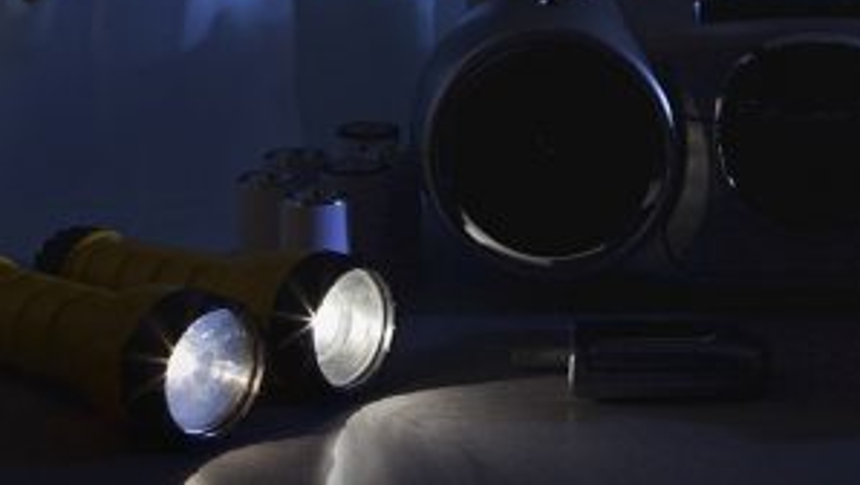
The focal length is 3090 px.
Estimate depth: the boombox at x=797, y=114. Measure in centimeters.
150.2
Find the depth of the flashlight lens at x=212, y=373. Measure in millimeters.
1352
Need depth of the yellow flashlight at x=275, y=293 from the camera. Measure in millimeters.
1387
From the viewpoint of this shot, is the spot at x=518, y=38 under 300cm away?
Yes.
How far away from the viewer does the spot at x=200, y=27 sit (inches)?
66.9
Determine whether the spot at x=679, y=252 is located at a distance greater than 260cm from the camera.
No.
